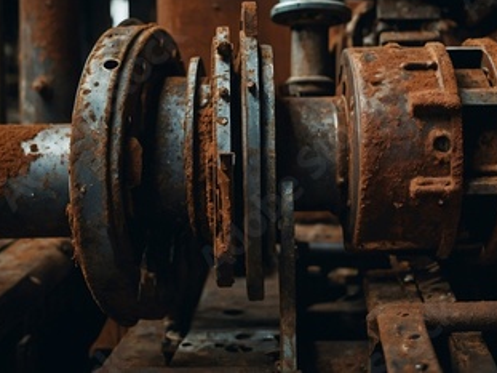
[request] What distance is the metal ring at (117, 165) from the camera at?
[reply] 1.23 m
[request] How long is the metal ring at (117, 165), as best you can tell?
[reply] 0.41 m
